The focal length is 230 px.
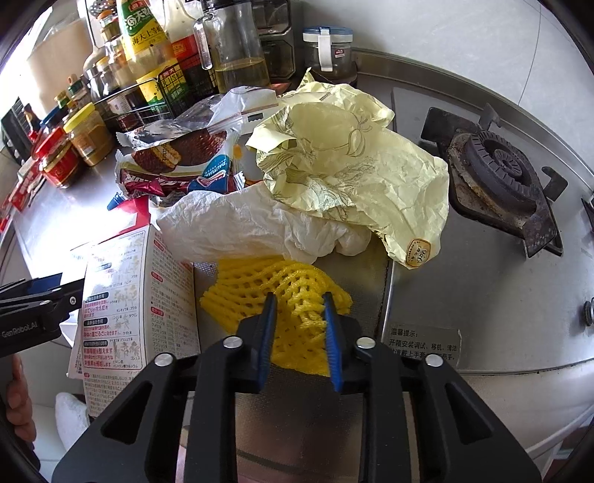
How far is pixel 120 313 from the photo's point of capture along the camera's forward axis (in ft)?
0.276

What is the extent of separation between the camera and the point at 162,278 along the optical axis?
0.110 meters

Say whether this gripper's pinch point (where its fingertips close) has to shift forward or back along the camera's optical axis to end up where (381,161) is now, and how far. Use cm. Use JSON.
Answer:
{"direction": "forward", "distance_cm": 2.0}

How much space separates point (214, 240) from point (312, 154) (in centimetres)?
8.2

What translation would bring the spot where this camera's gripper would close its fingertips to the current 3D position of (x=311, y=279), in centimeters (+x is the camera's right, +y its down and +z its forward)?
(0.7, -1.8, -1.1)

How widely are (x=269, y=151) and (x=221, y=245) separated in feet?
0.195

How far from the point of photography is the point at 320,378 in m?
0.119

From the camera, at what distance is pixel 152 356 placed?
7.8cm

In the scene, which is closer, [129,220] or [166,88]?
[129,220]

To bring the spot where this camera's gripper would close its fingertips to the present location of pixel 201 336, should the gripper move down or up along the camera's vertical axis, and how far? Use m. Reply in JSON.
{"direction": "down", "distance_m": 0.026}

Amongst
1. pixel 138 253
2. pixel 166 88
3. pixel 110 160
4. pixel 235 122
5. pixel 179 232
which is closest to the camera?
pixel 138 253

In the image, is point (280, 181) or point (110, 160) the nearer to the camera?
point (280, 181)

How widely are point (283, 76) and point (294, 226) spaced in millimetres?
352

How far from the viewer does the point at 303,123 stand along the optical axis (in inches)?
5.52

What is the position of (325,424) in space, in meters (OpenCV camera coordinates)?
(0.017, 0.107, 0.103)

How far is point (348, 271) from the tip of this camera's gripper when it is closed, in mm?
45

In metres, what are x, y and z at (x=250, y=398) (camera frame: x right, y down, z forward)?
(-0.028, 0.094, 0.114)

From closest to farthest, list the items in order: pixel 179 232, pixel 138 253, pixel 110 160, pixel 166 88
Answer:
pixel 138 253
pixel 179 232
pixel 166 88
pixel 110 160

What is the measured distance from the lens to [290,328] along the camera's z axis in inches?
4.17

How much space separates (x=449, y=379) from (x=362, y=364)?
0.031 metres

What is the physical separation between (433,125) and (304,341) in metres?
0.234

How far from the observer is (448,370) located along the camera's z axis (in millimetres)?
54

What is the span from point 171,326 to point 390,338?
0.402ft

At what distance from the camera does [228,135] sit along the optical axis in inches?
5.84

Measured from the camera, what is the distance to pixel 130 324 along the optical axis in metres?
0.081

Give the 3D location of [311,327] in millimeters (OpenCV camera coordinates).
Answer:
(7, 39, 102)

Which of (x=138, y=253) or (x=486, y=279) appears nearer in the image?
(x=138, y=253)
